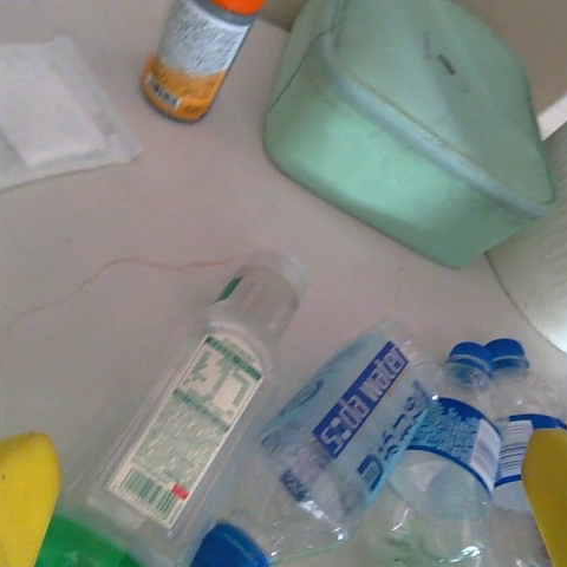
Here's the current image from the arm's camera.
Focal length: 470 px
<question>In the camera's view, would moving the gripper a little to the left bring it sideways nearer to the nutrition-label bottle at (203, 36)?
[A] yes
[B] no</question>
<answer>A</answer>
<question>If the blue-labelled bottle at (321, 463) slides left in the image, does the sideways gap between it and the nutrition-label bottle at (203, 36) get smaller?
[A] yes
[B] no</question>
<answer>A</answer>
